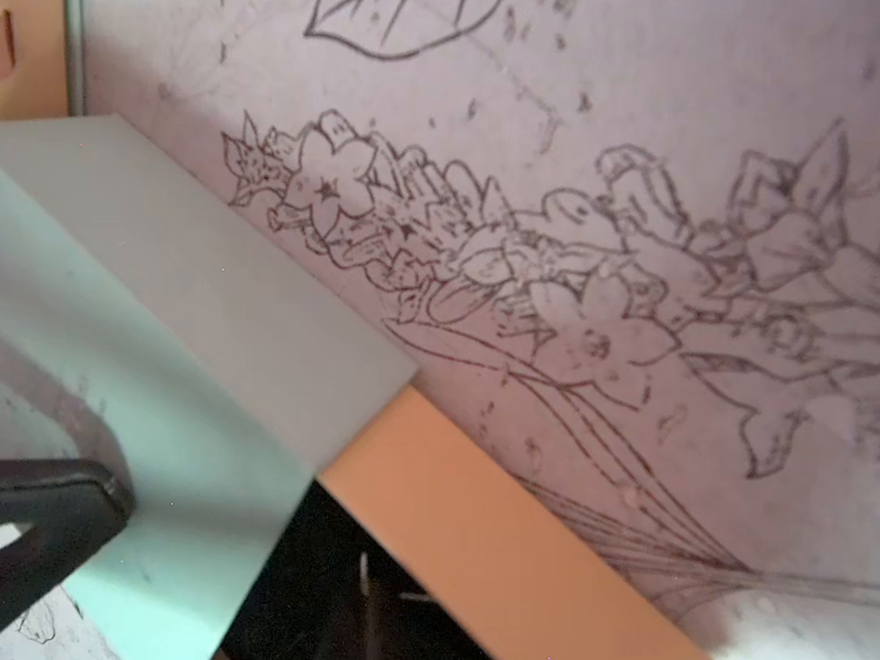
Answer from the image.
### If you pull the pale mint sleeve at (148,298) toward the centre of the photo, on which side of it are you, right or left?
right

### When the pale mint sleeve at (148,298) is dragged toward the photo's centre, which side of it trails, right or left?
left

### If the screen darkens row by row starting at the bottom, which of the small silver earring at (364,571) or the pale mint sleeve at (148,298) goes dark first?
the small silver earring

